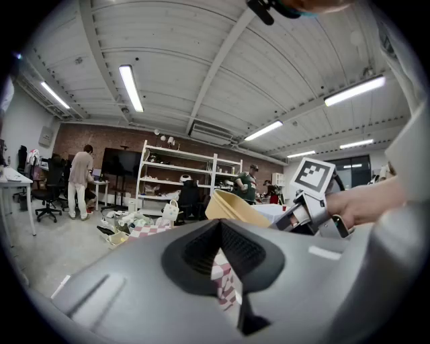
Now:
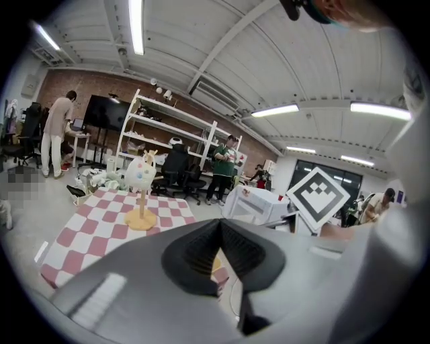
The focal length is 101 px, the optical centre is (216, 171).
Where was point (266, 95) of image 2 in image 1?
[251, 119]
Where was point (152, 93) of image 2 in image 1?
[157, 141]
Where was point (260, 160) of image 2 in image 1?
[266, 175]
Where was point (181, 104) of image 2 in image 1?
[183, 145]
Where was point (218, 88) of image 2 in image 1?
[210, 125]
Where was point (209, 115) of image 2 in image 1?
[210, 149]
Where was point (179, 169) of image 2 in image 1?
[192, 202]
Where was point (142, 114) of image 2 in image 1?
[153, 160]
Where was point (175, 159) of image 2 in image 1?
[187, 193]
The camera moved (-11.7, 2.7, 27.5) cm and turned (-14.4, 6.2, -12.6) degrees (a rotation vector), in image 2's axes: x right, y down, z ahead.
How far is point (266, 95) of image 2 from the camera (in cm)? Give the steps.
Same point in image 1: (251, 119)
Lens distortion: too large to triangulate
Depth ≈ 188.0 cm
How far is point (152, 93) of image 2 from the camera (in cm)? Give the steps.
Same point in image 1: (157, 141)
Lens distortion: too large to triangulate
Depth ≈ 201.4 cm
